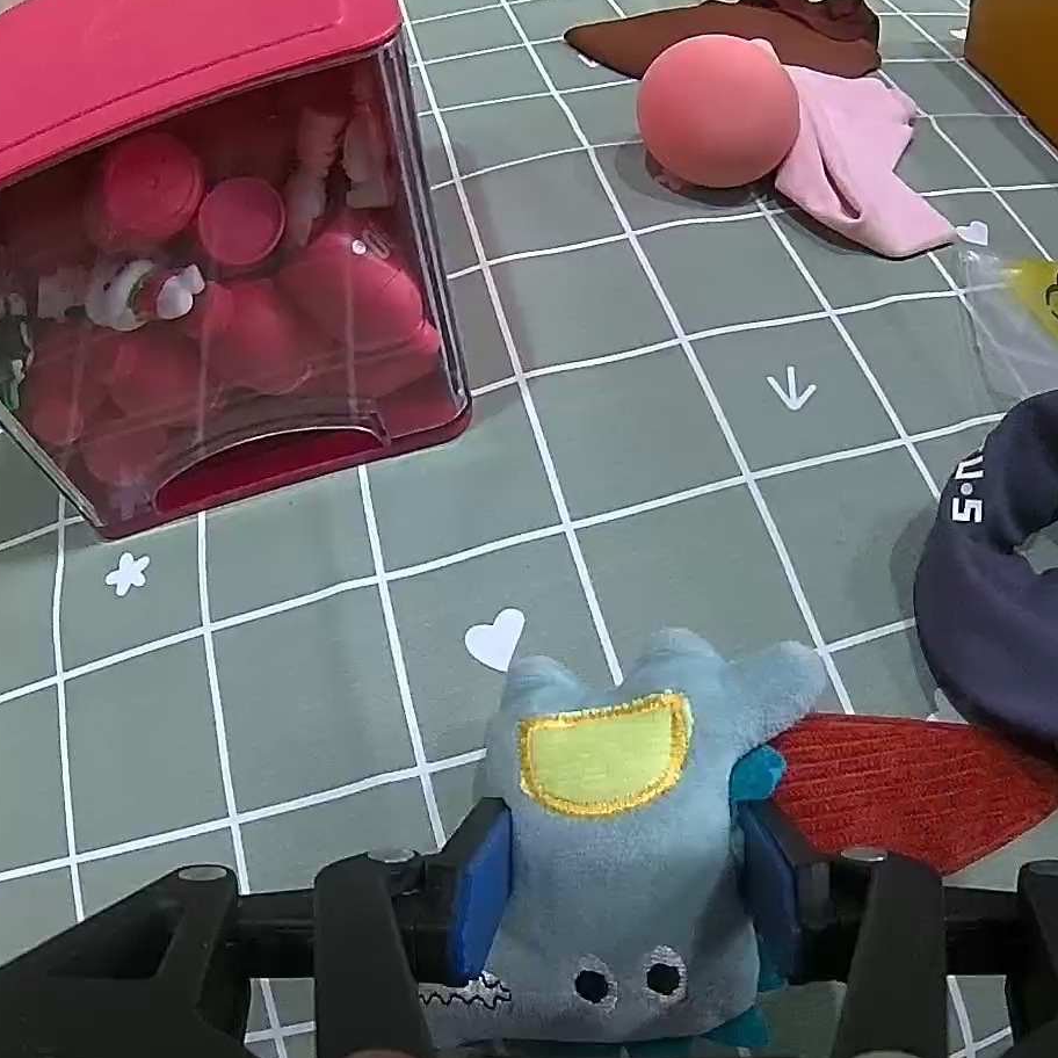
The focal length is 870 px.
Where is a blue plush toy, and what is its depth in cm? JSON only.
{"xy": [622, 932], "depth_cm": 13.7}
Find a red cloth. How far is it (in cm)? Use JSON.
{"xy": [944, 795], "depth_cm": 17.5}
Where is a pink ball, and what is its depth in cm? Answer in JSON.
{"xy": [719, 109], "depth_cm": 23.4}
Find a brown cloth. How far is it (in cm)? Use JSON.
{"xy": [828, 36], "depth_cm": 31.0}
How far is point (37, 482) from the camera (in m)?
0.218
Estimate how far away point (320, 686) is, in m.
0.194
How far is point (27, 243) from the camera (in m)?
0.130
